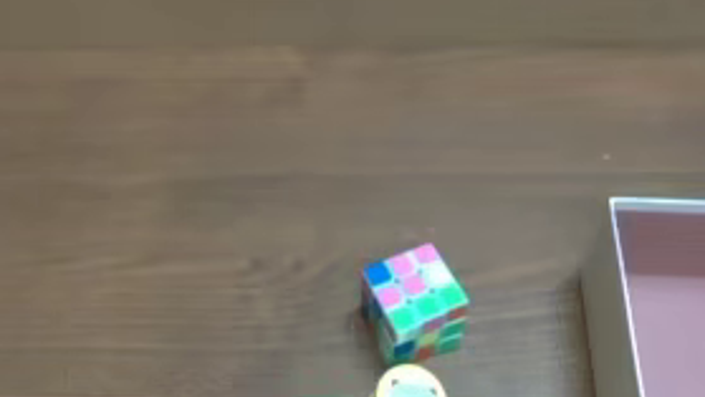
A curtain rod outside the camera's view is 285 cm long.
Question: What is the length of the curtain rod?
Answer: 285 cm

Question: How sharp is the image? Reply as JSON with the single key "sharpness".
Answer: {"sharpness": "somewhat blurry"}

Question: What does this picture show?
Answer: A scrambled puzzle cube sits on a brown wooden surface beside a partly visible open box and a small round yellowish object.

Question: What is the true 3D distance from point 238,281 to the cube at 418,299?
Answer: About 15.3 centimetres apart.

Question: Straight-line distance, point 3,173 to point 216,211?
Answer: Roughly 19.4 centimetres in a straight line.

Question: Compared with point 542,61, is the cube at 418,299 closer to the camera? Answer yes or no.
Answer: Yes.

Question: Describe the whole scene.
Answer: A colorful puzzle cube with mixed pink, green, blue and white squares on top rests on a brown wood-grain surface. Just below it, a round yellowish object with a pale green patch is cut off by the bottom edge. On the right, part of an open box with whitish walls and a pinkish interior is visible.

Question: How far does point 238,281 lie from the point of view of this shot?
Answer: Its depth is about 63.2 centimetres.

